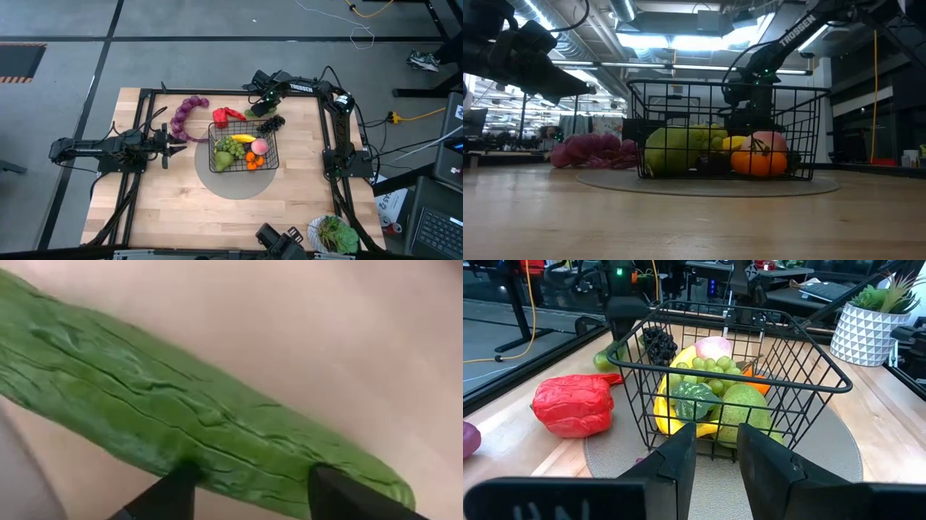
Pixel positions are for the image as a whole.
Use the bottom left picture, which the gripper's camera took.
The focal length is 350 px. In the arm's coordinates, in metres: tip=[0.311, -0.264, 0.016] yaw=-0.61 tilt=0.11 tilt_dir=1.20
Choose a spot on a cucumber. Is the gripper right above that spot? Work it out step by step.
Cucumber: pixel (146, 388)
Spot straight below the gripper: (255, 479)
Gap right in the picture ~ -0.031 m
Gap up in the picture ~ 0.029 m
Picture right, in the arm's axes = (cos(yaw), sin(yaw)) = (cos(-0.61), sin(-0.61)) = (0.820, -0.573)
Picture up, in the arm's axes = (-sin(yaw), cos(yaw)) = (0.573, 0.820)
Move = gap right * picture right + gap up * picture up = -0.031 * (0.820, -0.573) + 0.029 * (0.573, 0.820) = (-0.009, 0.042) m
Target = tip + move = (0.311, -0.264) + (-0.009, 0.042) = (0.302, -0.222) m
Length of the move = sqrt((-0.009)**2 + 0.042**2) = 0.043 m
Lined up (within 0.02 m)? 0.043 >= 0.02, so no
